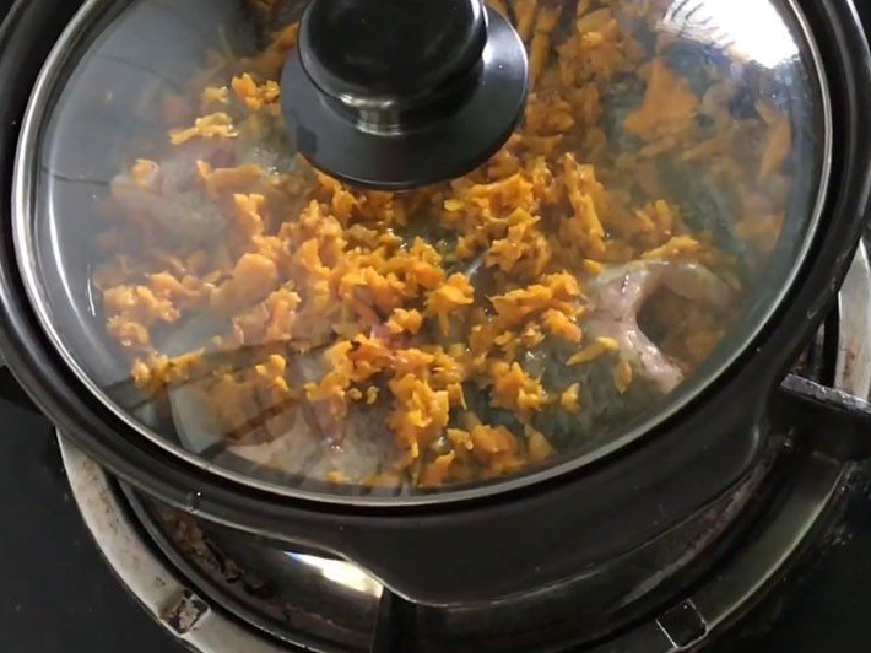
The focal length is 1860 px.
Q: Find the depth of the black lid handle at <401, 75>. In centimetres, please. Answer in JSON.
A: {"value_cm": 44}
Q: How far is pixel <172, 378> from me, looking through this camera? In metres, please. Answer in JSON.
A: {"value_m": 0.46}
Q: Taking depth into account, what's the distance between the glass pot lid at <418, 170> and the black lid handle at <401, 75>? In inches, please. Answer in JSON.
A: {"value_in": 1}
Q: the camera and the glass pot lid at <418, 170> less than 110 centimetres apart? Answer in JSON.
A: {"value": true}
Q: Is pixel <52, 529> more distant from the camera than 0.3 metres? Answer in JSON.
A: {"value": true}
